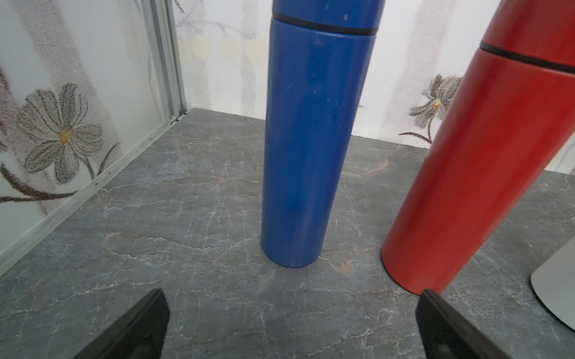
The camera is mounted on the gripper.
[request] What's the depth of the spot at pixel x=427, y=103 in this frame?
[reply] 423 mm.
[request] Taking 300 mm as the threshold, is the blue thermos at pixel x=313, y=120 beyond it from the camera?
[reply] No.
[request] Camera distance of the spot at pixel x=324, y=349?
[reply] 183 mm.
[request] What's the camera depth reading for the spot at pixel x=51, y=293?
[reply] 195 mm.
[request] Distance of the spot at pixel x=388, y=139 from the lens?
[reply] 466 mm.
